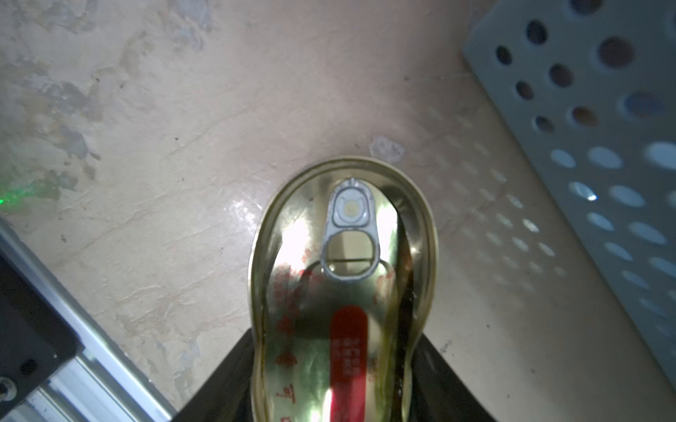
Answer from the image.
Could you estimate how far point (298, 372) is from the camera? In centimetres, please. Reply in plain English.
About 8.3 cm from the camera.
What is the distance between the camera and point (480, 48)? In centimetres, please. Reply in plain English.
Maybe 9.8 cm.
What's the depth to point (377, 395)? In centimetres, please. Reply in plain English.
Point (377, 395) sits about 8.2 cm away.
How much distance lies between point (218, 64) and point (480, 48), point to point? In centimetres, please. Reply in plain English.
11.8 cm or so.
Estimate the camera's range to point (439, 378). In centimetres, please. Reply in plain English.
Around 6.8 cm.
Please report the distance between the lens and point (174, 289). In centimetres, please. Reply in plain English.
The depth is 12.9 cm.
